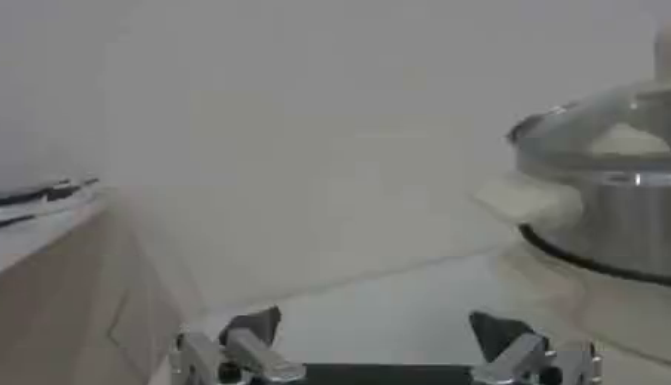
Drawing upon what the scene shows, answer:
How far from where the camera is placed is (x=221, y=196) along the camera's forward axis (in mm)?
709

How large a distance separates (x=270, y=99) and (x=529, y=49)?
0.352 meters

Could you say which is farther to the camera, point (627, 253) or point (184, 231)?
point (184, 231)

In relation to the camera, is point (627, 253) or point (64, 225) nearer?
point (627, 253)

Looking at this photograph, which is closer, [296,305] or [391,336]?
[391,336]

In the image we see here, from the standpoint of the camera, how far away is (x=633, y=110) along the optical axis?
45.2 centimetres

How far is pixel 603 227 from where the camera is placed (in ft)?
0.896

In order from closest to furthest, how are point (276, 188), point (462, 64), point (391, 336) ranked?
1. point (391, 336)
2. point (462, 64)
3. point (276, 188)

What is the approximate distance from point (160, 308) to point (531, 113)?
61.6 centimetres

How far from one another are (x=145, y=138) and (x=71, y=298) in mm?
283

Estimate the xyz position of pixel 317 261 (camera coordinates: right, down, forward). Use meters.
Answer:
(-0.026, 0.102, 0.728)

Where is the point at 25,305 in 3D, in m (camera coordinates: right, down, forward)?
(-0.476, 0.174, 0.762)

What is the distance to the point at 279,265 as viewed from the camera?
732 millimetres

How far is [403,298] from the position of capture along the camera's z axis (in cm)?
63.4

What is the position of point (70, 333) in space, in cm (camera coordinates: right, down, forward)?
(-41.5, 22.1, 77.3)

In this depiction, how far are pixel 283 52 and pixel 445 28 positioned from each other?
215 mm

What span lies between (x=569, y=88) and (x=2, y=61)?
0.765 metres

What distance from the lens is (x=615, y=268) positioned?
276mm

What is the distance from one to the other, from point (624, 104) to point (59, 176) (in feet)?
2.353

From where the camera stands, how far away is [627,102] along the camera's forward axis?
453 millimetres

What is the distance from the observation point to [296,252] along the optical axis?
28.58 inches

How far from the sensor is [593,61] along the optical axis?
635mm

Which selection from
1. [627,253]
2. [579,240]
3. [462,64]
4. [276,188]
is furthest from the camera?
[276,188]
